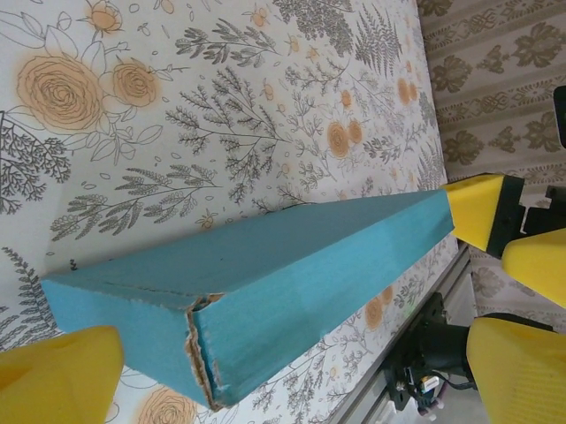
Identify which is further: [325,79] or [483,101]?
[483,101]

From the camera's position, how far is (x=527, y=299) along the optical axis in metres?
0.66

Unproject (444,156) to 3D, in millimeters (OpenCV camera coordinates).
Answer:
(319, -113, 691)

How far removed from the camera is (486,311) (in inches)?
28.22

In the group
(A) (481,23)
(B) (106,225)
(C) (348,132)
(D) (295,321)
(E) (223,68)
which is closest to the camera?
(D) (295,321)

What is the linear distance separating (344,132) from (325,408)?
0.924ft

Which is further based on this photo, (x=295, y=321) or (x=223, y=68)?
(x=223, y=68)

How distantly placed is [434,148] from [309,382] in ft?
1.52

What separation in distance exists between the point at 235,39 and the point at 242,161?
0.10 metres

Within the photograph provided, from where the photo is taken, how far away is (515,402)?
0.07m

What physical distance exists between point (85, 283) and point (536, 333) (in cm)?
14.9

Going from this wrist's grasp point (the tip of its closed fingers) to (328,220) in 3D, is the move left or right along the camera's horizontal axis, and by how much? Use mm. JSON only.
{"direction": "right", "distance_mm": 20}

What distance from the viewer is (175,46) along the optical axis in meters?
0.23

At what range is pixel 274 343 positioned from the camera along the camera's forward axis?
0.313ft

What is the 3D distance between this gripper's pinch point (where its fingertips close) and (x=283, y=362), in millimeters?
9

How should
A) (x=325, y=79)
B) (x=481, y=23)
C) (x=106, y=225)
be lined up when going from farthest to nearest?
(x=481, y=23) > (x=325, y=79) > (x=106, y=225)

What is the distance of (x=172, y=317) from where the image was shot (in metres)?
0.09

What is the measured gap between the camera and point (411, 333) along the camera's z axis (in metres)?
0.46

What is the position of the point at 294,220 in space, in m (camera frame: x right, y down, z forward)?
(0.005, 0.005, 0.206)

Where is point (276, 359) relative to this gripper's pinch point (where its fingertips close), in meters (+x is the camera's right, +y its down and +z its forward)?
(-0.004, 0.007, 0.001)

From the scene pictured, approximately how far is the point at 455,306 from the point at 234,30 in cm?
58.8

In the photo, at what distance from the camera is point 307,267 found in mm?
109

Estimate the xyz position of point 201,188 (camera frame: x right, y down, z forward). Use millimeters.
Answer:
(-59, -17, 238)

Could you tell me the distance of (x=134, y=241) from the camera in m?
0.20

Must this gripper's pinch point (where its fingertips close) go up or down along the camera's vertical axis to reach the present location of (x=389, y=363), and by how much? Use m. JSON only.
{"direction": "down", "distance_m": 0.147}

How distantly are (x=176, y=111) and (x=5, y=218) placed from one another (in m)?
0.12
